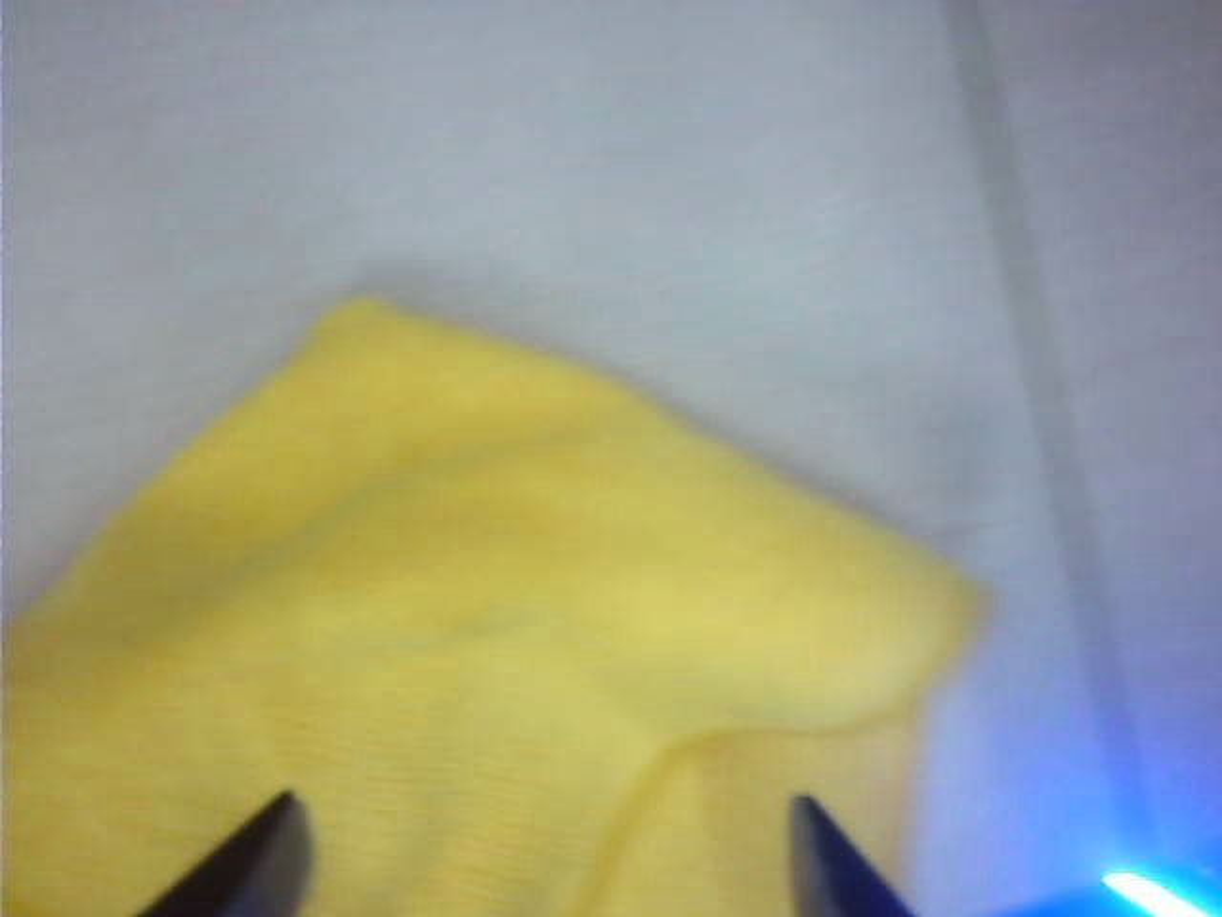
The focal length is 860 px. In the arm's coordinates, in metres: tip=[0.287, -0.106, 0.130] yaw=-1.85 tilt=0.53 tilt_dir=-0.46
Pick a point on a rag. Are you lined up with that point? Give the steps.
Rag: at (535, 593)
Spot straight below the gripper: (536, 633)
Error right in the picture ≈ -0.001 m
Error up in the picture ≈ 0.009 m
Picture right, in the arm's axes = (cos(yaw), sin(yaw)) = (cos(-1.85), sin(-1.85)) = (-0.276, -0.961)
Picture up, in the arm's axes = (-sin(yaw), cos(yaw)) = (0.961, -0.276)
Move = error right × picture right + error up × picture up = -0.001 × (-0.276, -0.961) + 0.009 × (0.961, -0.276) = (0.009, -0.002) m
Goal = tip + move = (0.287, -0.106) + (0.009, -0.002) = (0.296, -0.108) m
Distance to move = √(0.009² + (-0.002)²) = 0.009 m
Lined up (within 0.02 m)? 0.009 < 0.02, so yes
